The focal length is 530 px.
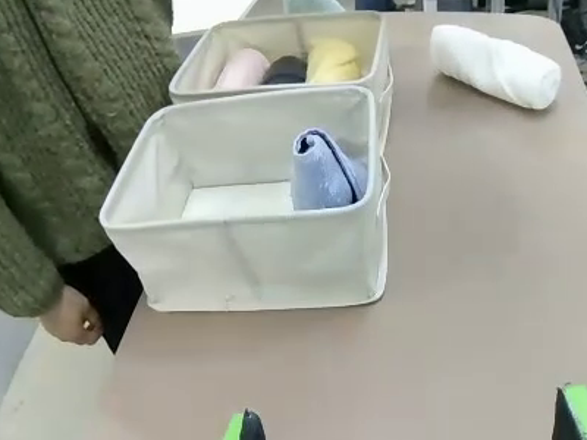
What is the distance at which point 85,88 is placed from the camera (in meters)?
0.605

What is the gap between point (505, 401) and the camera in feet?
1.505

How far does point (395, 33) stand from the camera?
1.005 metres

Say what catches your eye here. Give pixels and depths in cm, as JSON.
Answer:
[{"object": "table", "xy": [502, 342], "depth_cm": 50.3}]

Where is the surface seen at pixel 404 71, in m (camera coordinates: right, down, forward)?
(0.188, -0.262, 0.892)

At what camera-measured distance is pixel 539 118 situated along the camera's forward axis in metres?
0.749

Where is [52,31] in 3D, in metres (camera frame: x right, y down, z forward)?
(-0.279, -0.217, 0.543)

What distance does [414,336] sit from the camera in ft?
1.737

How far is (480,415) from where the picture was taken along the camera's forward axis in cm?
45.4

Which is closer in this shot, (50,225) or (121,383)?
(121,383)

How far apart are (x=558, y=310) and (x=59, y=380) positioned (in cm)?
164.9

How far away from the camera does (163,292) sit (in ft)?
1.948

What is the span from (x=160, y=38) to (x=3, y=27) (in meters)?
0.235

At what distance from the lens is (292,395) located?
20.01 inches

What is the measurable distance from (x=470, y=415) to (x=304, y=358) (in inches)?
7.02

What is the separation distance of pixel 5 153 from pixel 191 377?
34.3cm

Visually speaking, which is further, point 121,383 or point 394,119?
point 394,119

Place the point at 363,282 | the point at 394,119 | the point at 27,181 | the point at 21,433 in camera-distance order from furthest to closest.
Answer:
the point at 21,433
the point at 394,119
the point at 27,181
the point at 363,282
